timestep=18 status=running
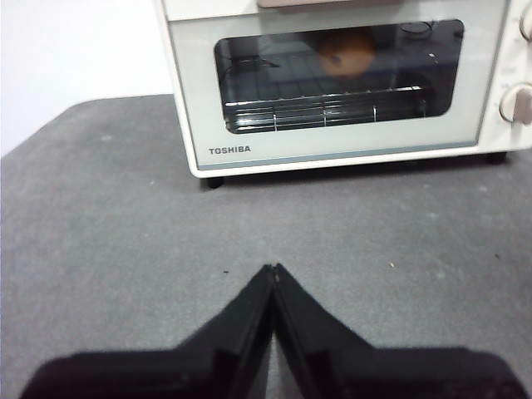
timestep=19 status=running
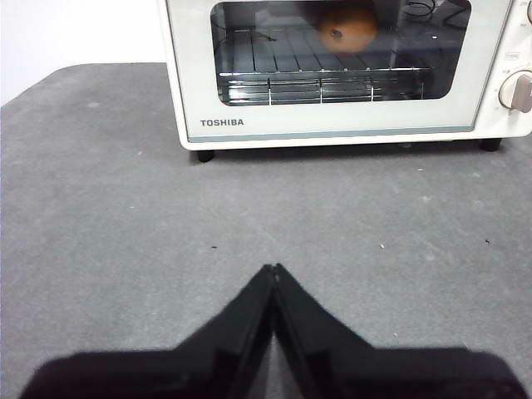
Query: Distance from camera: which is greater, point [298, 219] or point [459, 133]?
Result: point [459, 133]
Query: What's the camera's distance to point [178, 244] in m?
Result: 0.302
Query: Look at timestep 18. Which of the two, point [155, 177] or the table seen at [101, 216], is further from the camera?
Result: point [155, 177]
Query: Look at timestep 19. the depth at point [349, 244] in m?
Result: 0.298
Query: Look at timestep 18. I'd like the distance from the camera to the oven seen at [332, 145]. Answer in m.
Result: 0.385
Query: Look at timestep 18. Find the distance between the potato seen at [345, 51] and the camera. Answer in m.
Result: 0.338
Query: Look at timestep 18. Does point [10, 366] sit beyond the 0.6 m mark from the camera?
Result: no
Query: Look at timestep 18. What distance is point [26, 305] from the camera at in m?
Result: 0.290
